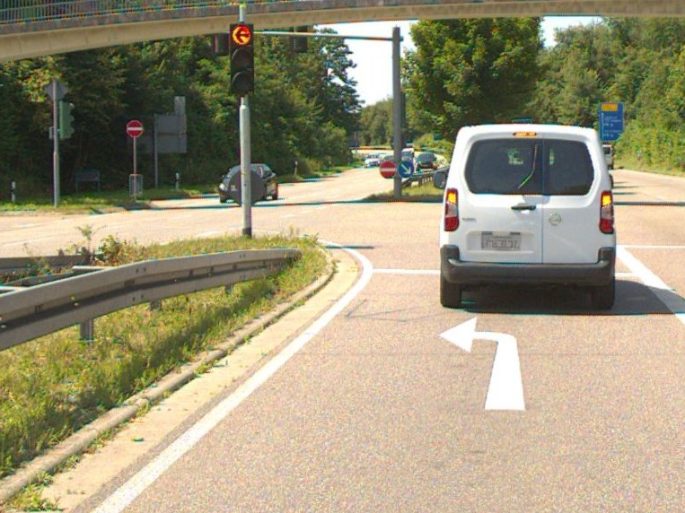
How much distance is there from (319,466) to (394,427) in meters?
1.03

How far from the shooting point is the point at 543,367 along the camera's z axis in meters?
10.7

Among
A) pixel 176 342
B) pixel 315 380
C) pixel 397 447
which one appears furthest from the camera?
pixel 176 342

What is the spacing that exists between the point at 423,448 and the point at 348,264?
41.0 ft

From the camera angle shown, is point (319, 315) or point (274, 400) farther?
point (319, 315)

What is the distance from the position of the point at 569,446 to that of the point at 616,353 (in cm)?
375

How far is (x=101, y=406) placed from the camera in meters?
8.55

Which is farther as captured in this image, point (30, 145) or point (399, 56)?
point (30, 145)

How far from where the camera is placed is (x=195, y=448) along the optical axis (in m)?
7.67

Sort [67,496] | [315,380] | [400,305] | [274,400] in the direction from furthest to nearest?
[400,305], [315,380], [274,400], [67,496]

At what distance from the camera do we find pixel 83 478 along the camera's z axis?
702 centimetres

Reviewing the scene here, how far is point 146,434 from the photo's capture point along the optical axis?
813 cm

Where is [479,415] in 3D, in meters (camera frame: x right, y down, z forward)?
(0.81, 0.89, 8.59)

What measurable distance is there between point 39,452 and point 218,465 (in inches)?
34.7

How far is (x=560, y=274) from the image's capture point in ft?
46.0

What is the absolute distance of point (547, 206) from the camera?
556 inches

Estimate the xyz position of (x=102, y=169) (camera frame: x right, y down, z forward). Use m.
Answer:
(-13.12, -4.59, 80.74)

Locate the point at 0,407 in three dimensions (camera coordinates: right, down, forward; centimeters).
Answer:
(-189, 79, 829)

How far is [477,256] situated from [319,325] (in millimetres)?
2032

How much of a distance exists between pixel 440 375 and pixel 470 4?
36702 millimetres

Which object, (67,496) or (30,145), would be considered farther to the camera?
(30,145)

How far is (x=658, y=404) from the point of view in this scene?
29.3ft

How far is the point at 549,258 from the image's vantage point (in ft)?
46.5
